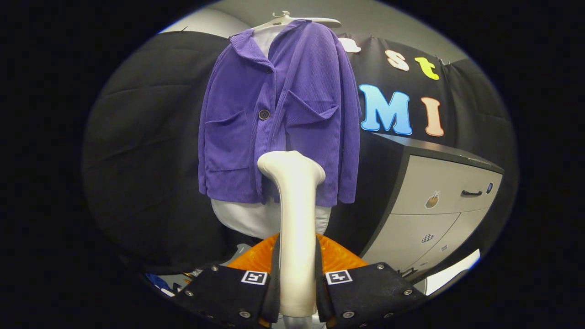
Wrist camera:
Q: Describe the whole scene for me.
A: A purple jacket is hanging in front of black fabric, with a white handheld tool held by the gripper pointing up towards it. Colourful cut-out letters are stuck on the black backdrop to the right, above a light cabinet with a dark top. The gripper has orange parts and black-and-white markers on its fingers.
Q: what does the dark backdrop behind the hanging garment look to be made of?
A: black fabric
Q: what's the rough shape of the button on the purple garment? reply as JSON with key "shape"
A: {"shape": "round"}
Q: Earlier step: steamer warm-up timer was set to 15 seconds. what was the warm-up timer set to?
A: 15 seconds
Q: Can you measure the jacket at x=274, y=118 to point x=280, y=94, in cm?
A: 5.8 cm or so.
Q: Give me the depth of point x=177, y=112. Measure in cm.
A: About 56.7 cm.
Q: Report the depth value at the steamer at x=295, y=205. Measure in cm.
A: Maybe 12.6 cm.
